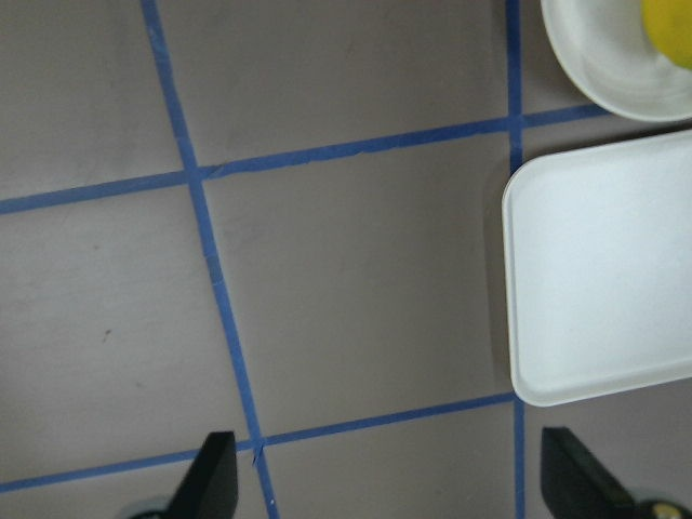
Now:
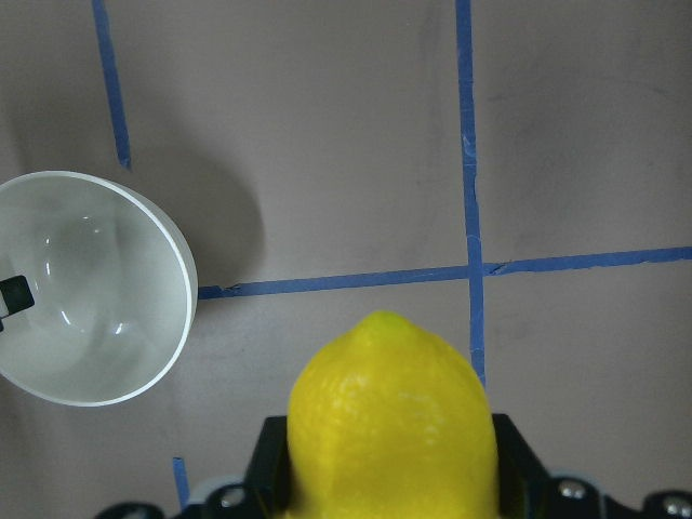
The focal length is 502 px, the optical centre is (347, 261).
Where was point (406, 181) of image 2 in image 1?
[97, 83]
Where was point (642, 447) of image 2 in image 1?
[390, 333]
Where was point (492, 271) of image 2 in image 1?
[210, 174]
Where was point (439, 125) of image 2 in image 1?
[119, 19]
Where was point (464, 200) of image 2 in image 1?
[164, 100]
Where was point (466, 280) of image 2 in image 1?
[185, 186]
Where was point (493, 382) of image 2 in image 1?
[235, 286]
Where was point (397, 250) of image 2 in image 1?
[105, 159]
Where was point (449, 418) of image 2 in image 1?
out of view
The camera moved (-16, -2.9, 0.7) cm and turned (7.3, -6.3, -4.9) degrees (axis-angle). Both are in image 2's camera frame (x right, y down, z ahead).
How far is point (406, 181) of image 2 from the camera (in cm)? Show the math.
Same point in image 1: (97, 83)
Lens distortion: small
Without the rotation = (97, 83) rotated by (-7.3, 6.3, 4.9) degrees = (182, 142)
Parallax in x = 182 − 406 = -224 px
Pixels from centre = 182 − 347 = -165 px
Depth = (focal length × move right − pixels from centre × move ahead) ÷ parallax = (502 × (-16) − (-165) × 0.7) ÷ (-224) = (-8032 − (-115.5)) ÷ (-224) = -7916.5 ÷ (-224) = 35.3 cm
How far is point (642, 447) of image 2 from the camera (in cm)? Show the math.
Same point in image 1: (390, 333)
Lens distortion: small
Without the rotation = (390, 333) rotated by (-7.3, 6.3, 4.9) degrees = (439, 408)
Parallax in x = 439 − 642 = -203 px
Pixels from centre = 439 − 347 = 92 px
Depth = (focal length × move right − pixels from centre × move ahead) ÷ parallax = (502 × (-16) − 92 × 0.7) ÷ (-203) = (-8032 − 64.4) ÷ (-203) = -8096.4 ÷ (-203) = 39.9 cm
